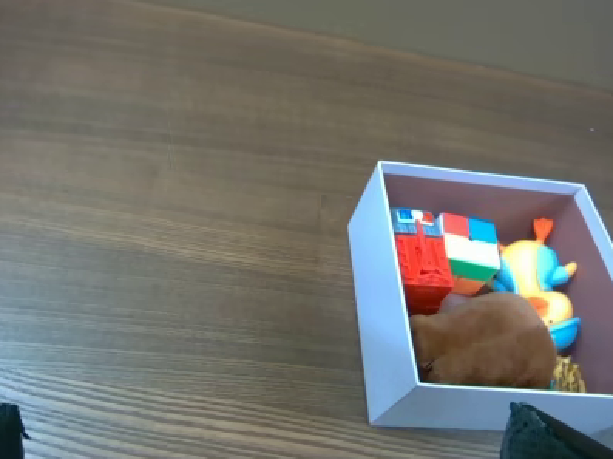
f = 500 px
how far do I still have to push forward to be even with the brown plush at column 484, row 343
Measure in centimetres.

21.8 centimetres

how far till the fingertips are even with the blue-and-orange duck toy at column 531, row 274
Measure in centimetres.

30.9 centimetres

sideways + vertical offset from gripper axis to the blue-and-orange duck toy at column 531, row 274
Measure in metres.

right by 0.229 metres, then down by 0.135 metres

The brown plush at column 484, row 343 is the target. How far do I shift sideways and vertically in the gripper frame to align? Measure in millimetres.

right by 154 millimetres, then down by 141 millimetres

